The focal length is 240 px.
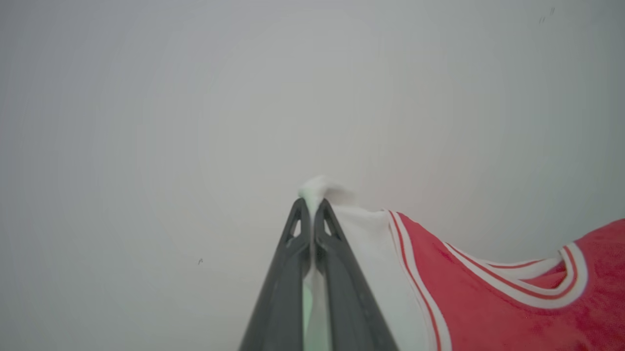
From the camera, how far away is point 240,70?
0.347m

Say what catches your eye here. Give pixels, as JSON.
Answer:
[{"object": "plain pale wall", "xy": [243, 97]}, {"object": "garment", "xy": [488, 302]}]

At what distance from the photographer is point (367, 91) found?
0.371 m

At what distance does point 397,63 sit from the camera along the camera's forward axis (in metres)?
0.373
